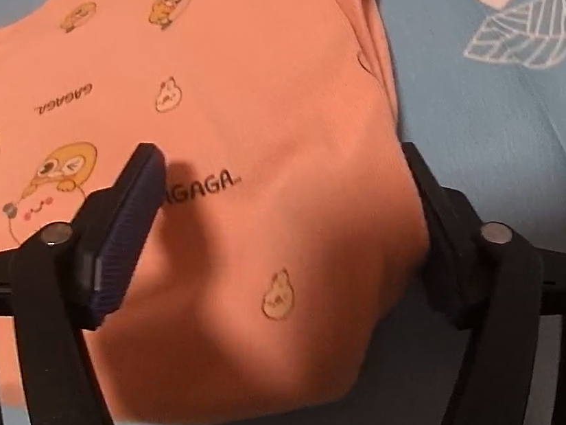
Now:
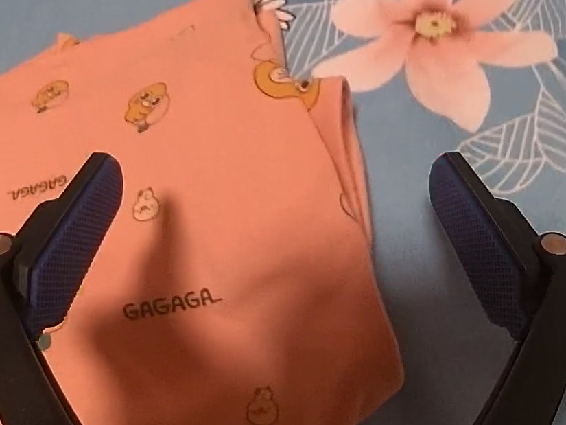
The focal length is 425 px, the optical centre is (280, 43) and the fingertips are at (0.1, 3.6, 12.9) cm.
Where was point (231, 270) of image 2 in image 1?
[249, 141]
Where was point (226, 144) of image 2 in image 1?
[245, 23]
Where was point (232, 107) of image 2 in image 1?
out of view
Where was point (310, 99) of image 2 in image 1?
out of view
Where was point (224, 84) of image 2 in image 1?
out of view
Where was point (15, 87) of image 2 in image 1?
[45, 17]
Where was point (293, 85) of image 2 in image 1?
out of view
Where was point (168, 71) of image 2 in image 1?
out of view
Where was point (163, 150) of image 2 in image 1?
[185, 40]
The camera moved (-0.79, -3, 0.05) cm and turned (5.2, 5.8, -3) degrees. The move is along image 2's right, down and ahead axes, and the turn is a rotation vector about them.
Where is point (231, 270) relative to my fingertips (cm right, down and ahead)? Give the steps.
In image 1: (249, 141)
Lens distortion: too large to triangulate
Depth ≈ 11.6 cm
Right of the camera ≈ -1.5 cm
Down from the camera ≈ 6.9 cm
From the fingertips = (right, down, depth) − fingertips = (-1.5, 6.9, 11.6) − (0.1, 3.6, 12.9) = (-1.6, 3.3, -1.3) cm
Between the fingers? no
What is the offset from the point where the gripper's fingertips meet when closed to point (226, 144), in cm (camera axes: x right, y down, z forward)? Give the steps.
In image 1: (245, 23)
Lens distortion: small
Without the rotation = (245, 23) rotated by (-5.2, -5.8, 3) degrees = (201, 59)
Shift in y = 59 − 144 = -85 px
Pixels from centre = 59 − 43 = 16 px
Depth = (focal length × move down − pixels from centre × move ahead) ÷ shift = (425 × (-3) − 16 × 0.05) ÷ (-85) = (-1275 − 0.8) ÷ (-85) = -1275.8 ÷ (-85) = 15.0 cm
Right of the camera = (x − centre x) × depth ÷ focal length = (226 − 280) × 15.0 ÷ 425 = -1.9 cm
Down from the camera = (y − centre y) × depth ÷ focal length = (144 − 43) × 15.0 ÷ 425 = 3.6 cm
From the fingertips = (right, down, depth) − fingertips = (-1.9, 3.6, 15.0) − (0.1, 3.6, 12.9) = (-2.0, 0.0, 2.1) cm
Between the fingers? no
